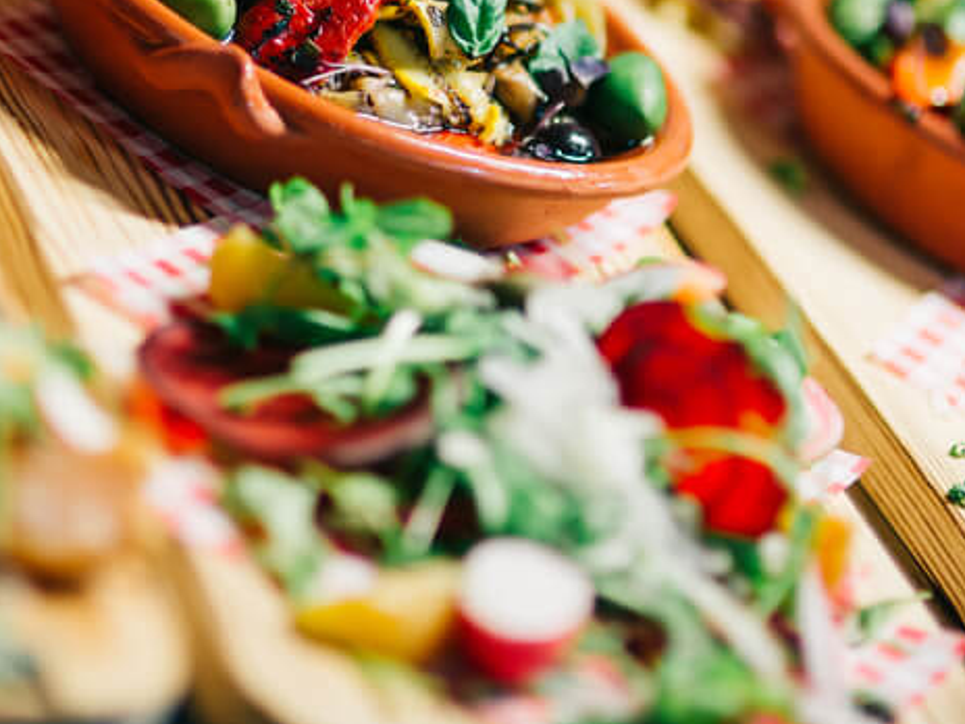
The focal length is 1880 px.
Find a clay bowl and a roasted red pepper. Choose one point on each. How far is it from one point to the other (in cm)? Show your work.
Clay bowl: pixel (292, 113), depth ≈ 38.9 cm
Roasted red pepper: pixel (701, 402), depth ≈ 35.7 cm
Difference in the image plane ≈ 9.6 cm
Depth difference = 38.9 - 35.7 = 3.2 cm
Straight-line distance = √(difference in the image plane² + depth difference²) = √(9.6² + 3.2²) = 10.1 cm
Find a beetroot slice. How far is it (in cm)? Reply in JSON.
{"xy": [269, 421], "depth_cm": 34.5}
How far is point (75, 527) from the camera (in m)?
0.302
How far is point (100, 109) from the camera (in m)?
0.429
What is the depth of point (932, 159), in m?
0.493
